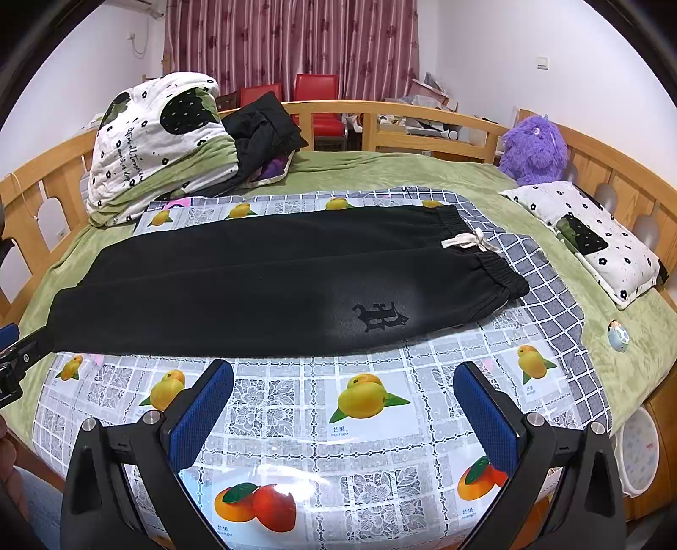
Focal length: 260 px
> The white drawstring bow near column 468, row 242 vs the pants near column 262, row 279: how much deeper into the scene is the first?
8.8 cm
> What's the z-distance of the wooden bed rail near column 402, row 114 from the camera?
93.2 cm
> Which of these is closer to the viewer: the dark embroidered logo near column 381, row 315 or point column 249, row 264?
The dark embroidered logo near column 381, row 315
> What is the distance between the camera and point column 404, row 320?
34.7 cm
> Can you estimate how far the white drawstring bow near column 468, row 242 is from point column 526, row 179?
82.1 cm
> Point column 526, row 179 and point column 370, row 397: which is further from the camera?
Point column 526, row 179
> Which lies at the greater depth: the purple plush toy near column 533, row 150 or point column 460, row 213?
The purple plush toy near column 533, row 150
> Guess how far point column 519, row 204 is from the lens.
77.9 cm
